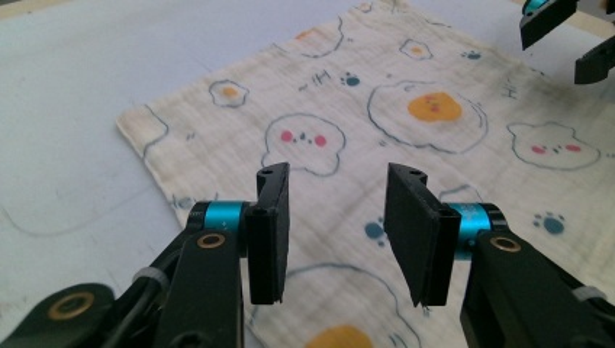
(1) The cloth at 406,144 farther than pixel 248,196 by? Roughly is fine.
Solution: by 3 centimeters
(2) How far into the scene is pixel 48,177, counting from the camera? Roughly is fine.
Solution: Pixel 48,177 sits about 17 centimeters away.
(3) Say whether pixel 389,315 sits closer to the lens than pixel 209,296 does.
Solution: No
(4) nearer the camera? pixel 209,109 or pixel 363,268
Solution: Pixel 363,268 is closer.
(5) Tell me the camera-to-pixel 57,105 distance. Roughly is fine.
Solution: I'd say 20 centimeters.
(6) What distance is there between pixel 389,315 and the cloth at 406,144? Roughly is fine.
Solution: Close to 11 centimeters.
